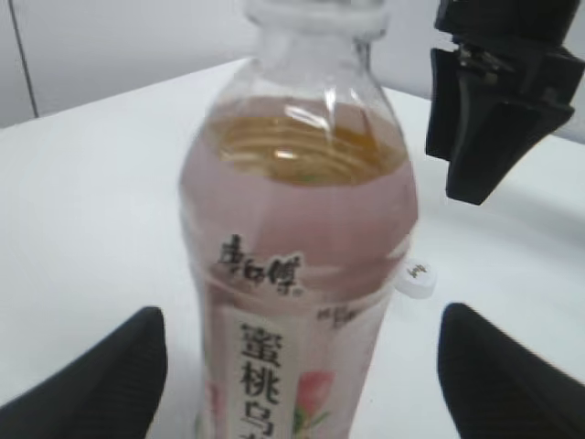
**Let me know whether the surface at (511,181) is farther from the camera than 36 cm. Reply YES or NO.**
YES.

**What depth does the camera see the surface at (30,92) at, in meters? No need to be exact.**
0.56 m.

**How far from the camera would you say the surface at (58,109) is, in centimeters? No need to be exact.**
60 cm.

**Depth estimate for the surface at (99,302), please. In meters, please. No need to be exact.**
0.29 m.

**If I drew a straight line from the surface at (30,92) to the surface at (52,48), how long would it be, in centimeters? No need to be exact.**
6 cm.

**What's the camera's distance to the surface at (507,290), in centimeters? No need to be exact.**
34 cm.

